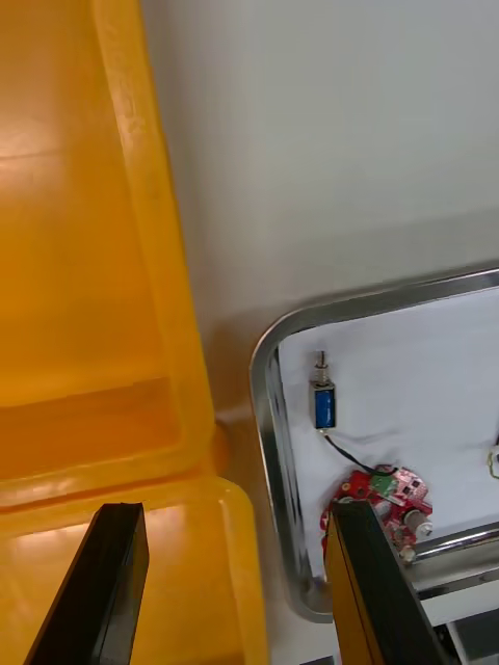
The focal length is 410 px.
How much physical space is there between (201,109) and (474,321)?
219mm

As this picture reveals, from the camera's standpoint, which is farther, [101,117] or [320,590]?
[320,590]

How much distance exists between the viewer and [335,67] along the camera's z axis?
21.4cm

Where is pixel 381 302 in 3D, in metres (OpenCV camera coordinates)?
(0.079, -0.011, 0.227)

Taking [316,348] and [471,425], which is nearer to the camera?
[316,348]

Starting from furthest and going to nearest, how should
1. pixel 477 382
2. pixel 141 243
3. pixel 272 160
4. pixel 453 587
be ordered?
pixel 453 587
pixel 477 382
pixel 272 160
pixel 141 243

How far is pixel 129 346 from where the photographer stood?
0.243 m

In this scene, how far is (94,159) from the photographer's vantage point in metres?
0.209

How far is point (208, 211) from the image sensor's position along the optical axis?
0.748 feet

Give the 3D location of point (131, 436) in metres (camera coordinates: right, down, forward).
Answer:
(-0.055, 0.058, 0.206)

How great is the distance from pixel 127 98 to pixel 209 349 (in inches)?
5.81

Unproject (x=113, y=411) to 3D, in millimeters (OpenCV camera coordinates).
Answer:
(-71, 50, 229)

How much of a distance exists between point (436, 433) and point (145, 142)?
0.277 m

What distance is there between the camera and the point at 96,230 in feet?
0.721

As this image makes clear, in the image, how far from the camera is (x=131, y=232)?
0.223 meters

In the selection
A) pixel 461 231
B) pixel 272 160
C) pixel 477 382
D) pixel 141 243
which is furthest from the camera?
pixel 477 382

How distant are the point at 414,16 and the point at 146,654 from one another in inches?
18.74

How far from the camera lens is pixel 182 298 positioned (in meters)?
0.171

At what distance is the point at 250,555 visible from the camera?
22.4cm

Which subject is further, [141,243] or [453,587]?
[453,587]

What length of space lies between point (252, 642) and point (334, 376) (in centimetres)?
17.1

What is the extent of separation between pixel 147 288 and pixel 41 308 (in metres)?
0.060

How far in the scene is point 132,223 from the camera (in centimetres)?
22.2
